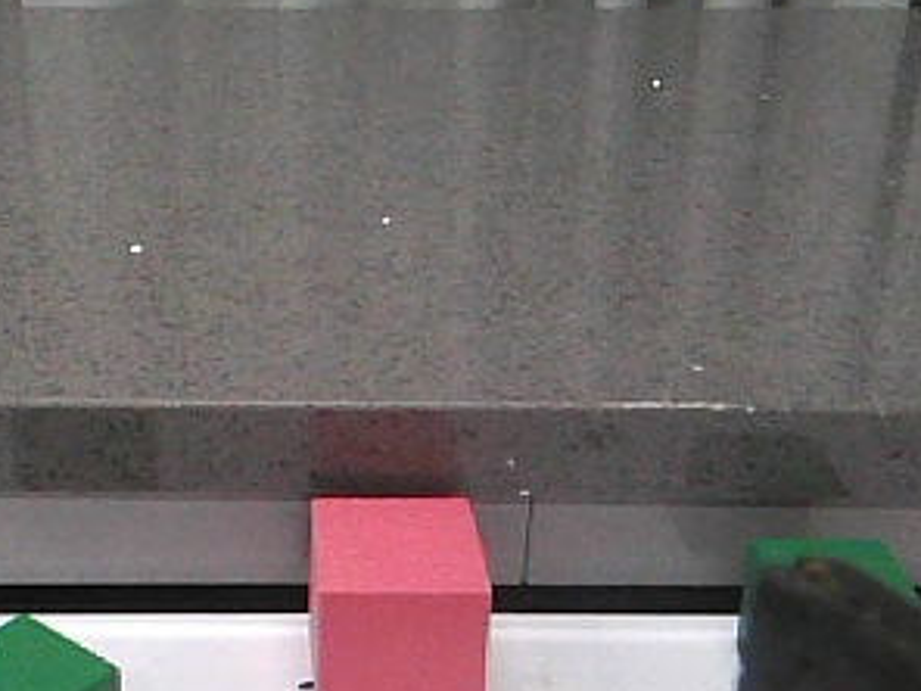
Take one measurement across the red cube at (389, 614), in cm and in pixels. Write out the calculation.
Real size ≈ 6.0 cm
Opposite edges: (312, 614), (490, 614)
Size in pixels = 490 - 312 = 178 px
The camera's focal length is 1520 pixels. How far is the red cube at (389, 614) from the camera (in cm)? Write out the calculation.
Distance from the camera = focal length × real size / size in pixels = 1520 × 6.0 / 178 = 51.2 cm
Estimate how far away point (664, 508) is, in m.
0.586
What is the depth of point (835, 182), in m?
0.784
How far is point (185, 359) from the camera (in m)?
0.597
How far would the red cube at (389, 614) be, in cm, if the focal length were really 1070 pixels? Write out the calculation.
Distance from the camera = focal length × real size / size in pixels = 1070 × 6.0 / 178 = 36.1 cm
